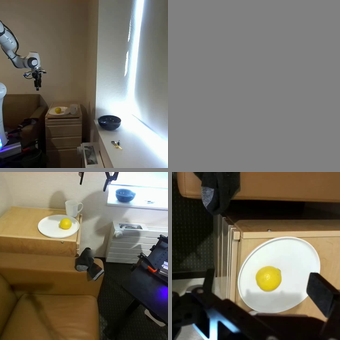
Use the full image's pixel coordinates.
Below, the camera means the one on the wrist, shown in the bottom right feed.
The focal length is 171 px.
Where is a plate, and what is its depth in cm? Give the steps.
Position in the image: (292, 258)
Edges: (259, 311), (296, 238)
Span in pixels = sqrt((296 - 259)**2 + (311 - 238)**2) = 82 px
Physical span ~ 26.2 cm
Distance = focal length * physical span / span in pixels = 171 * 26.2 / 82 = 54.6 cm
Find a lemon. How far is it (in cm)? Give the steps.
Position in the image: (268, 278)
Edges: (255, 278), (281, 278)
Span in pixels = 281 - 255 = 26 px
Physical span ~ 7.2 cm
Distance = focal length * physical span / span in pixels = 171 * 7.2 / 26 = 47.4 cm
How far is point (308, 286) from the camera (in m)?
0.160
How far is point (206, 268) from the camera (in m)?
1.326
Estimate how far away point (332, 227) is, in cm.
56.6
